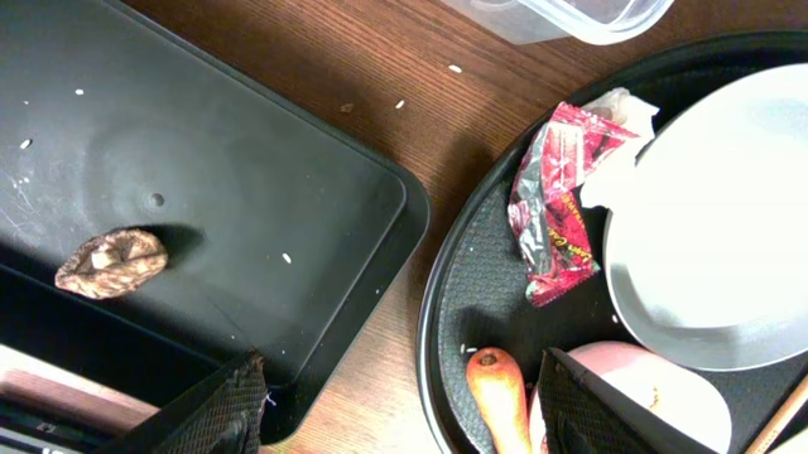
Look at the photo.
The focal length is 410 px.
### Is the carrot leftward or rightward of the gripper?
right

### With 60mm more along my pointing direction, would I still be short of the carrot? True or false?
true

